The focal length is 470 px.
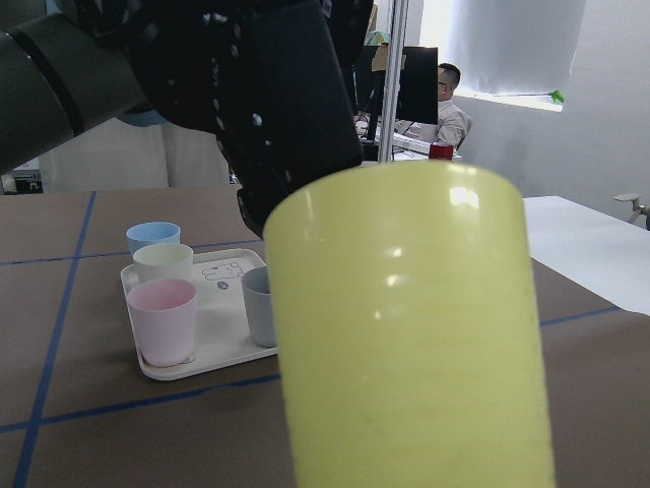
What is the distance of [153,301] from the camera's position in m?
0.570

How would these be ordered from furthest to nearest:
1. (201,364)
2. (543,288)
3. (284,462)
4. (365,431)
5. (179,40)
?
(543,288) → (201,364) → (284,462) → (179,40) → (365,431)

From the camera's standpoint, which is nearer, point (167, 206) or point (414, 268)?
point (414, 268)

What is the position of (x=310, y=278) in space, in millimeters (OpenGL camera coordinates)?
(-4, -10, -131)

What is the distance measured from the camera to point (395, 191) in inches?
5.03

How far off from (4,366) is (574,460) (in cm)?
61.7

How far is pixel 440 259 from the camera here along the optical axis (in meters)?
0.124

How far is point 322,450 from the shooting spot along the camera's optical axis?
126 millimetres

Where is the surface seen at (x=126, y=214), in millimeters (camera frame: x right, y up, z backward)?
(-431, 61, -1012)

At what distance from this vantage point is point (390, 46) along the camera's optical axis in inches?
48.95

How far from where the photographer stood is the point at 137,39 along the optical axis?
22.6cm

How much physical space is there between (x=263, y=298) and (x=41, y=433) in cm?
25.4

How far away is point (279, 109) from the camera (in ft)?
0.579

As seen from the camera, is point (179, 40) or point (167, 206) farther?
point (167, 206)

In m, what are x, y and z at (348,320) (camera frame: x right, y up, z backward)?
(0.006, -0.021, -0.124)

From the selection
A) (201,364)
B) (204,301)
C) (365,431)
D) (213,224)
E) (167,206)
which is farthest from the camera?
(167,206)

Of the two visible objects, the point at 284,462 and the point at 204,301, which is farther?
the point at 204,301

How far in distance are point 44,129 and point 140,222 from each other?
0.766m

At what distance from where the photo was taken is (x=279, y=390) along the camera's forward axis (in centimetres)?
52.1

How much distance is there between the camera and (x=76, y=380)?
0.521 m

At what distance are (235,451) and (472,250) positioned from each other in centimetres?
39.0

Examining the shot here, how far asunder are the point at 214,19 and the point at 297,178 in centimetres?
8.0

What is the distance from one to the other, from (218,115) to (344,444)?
0.167m
